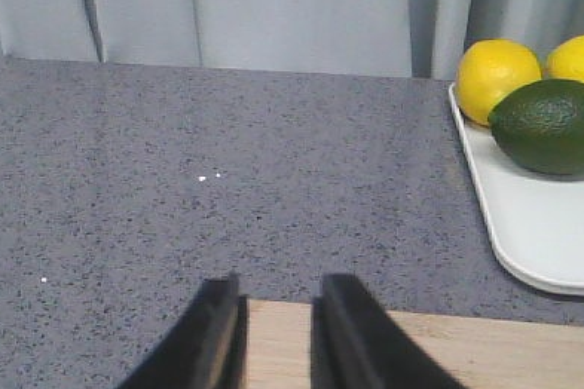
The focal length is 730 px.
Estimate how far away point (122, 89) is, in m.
0.618
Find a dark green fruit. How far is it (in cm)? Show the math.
Position in the image: (557, 126)
Edges: (556, 79), (556, 174)
Size in the image = 174 - 79 = 95 px
True size ≈ 6.4 cm
Depth = focal length × true size / size in the image = 730 × 6.4 / 95 = 49.2 cm
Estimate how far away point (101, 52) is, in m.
0.656
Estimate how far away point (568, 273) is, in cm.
42.3
